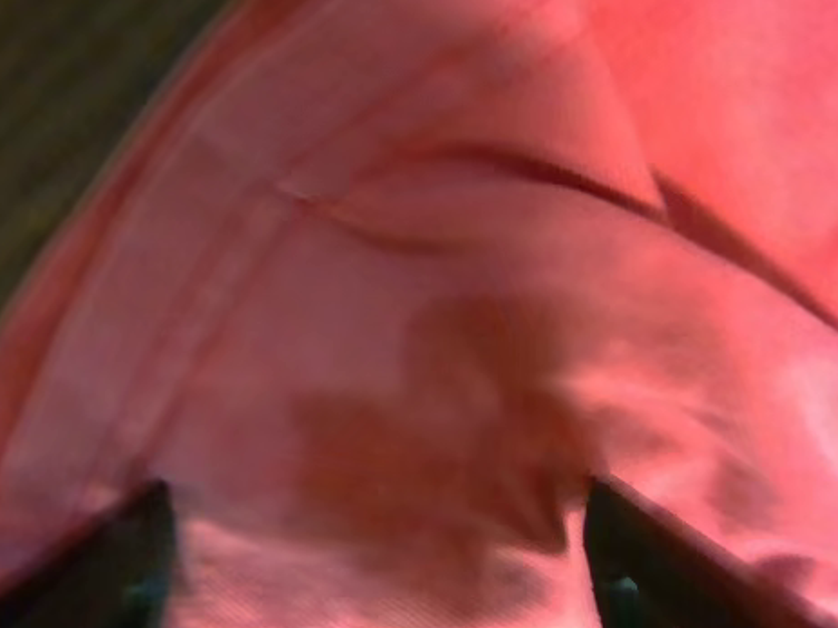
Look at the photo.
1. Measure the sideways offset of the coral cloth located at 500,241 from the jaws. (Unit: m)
right: 0.021
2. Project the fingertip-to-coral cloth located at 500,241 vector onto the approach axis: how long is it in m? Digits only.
0.021
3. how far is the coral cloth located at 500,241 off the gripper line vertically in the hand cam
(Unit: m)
up: 0.041
